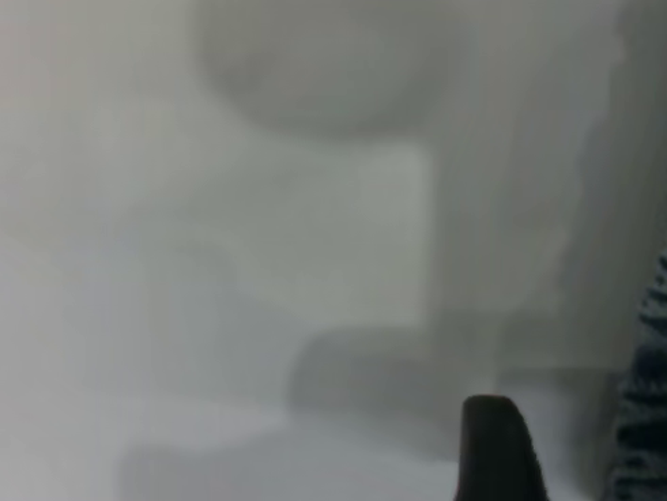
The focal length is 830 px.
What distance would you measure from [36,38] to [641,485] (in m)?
0.10

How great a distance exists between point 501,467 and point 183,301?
0.05 m

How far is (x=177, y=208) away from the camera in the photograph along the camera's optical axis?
0.388ft

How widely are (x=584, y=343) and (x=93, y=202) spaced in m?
0.07

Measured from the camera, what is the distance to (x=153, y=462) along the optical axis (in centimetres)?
12.5

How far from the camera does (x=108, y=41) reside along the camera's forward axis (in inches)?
4.52

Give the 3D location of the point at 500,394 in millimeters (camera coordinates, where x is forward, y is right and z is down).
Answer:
(121, 24, 21)

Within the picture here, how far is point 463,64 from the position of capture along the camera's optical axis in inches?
4.48

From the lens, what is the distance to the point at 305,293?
120 mm

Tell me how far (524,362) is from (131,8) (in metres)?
0.07

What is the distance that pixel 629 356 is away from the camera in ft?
0.39

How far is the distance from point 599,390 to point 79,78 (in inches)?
3.36

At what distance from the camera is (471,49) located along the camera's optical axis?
0.11 metres

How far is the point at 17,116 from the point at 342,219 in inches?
1.83

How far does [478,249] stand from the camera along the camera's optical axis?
0.12 m

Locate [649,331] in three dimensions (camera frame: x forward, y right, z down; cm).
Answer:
(11.2, 4.3, 1.1)

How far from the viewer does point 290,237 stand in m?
0.12

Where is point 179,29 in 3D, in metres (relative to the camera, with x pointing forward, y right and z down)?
(0.114, -0.021, -0.030)
